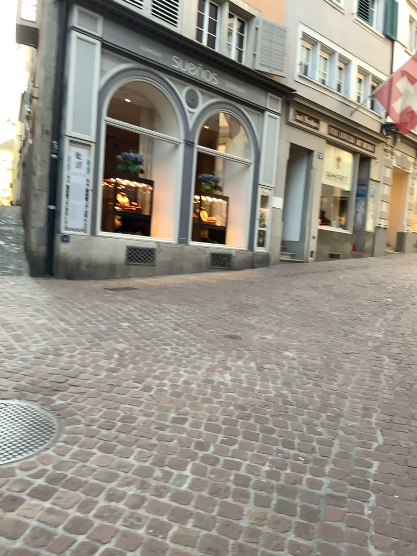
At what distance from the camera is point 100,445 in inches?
93.6

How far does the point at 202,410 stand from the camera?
9.47 ft

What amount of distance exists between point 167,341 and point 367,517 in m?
2.45

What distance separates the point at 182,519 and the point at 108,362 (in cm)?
176

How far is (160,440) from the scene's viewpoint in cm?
248

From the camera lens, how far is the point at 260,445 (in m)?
2.56

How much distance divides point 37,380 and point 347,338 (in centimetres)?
314

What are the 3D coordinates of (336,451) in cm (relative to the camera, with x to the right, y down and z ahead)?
(71, 99, 256)

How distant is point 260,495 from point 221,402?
96 centimetres

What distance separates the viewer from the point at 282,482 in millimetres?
2230

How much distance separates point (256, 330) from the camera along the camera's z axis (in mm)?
4848

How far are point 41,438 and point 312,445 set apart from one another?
4.80 ft

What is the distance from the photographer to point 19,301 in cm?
493

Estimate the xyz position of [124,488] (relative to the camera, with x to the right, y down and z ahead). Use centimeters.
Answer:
(-37, 95, 205)

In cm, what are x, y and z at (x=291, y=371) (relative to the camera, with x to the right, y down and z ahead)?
(67, 80, 374)

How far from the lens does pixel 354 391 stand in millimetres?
3445

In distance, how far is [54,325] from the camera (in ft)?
13.9
